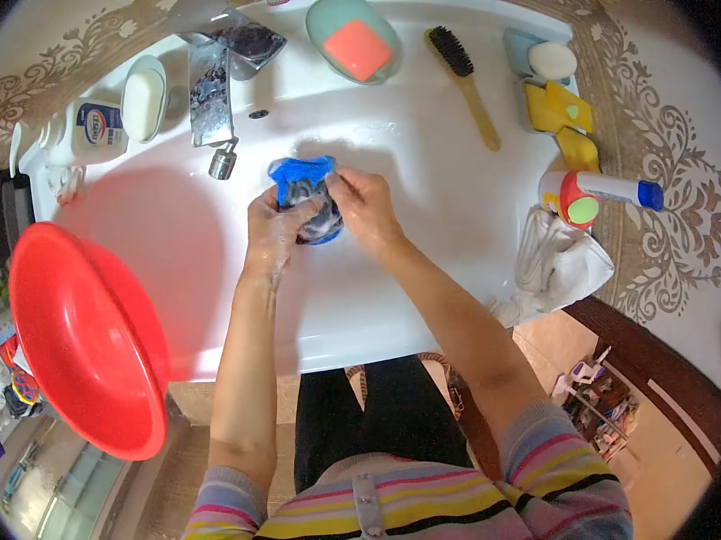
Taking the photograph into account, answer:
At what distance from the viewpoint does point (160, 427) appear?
9.13 inches

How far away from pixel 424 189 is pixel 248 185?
0.968ft

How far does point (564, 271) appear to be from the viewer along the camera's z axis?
0.280 metres

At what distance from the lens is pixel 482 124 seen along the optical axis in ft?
1.037

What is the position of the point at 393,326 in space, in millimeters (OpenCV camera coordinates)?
(48, 83, 401)

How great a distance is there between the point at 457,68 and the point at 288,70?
0.699ft

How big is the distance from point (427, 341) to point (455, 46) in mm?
415

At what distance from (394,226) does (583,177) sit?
0.273 meters

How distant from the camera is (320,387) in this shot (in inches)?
26.42

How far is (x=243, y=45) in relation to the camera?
5.03 inches

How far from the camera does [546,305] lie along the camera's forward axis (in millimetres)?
347

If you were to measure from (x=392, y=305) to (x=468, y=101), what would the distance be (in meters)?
0.319

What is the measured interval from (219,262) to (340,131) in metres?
0.318

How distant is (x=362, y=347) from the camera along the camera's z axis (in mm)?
387

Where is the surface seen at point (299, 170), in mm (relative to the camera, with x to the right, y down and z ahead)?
(-74, -123, 321)

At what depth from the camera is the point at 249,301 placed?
0.279 m

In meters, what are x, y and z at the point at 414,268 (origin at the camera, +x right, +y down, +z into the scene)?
(0.062, -0.002, 0.313)

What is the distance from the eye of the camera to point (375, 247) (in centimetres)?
31.5
